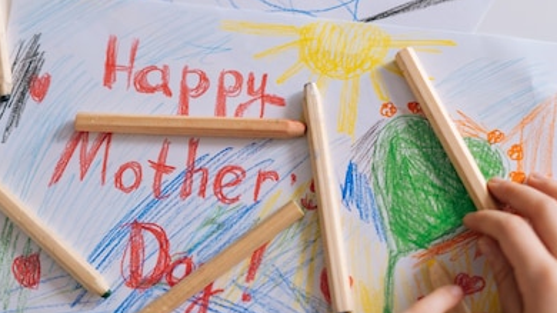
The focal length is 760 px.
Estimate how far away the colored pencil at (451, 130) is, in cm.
56.6
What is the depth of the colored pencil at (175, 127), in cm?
55.4
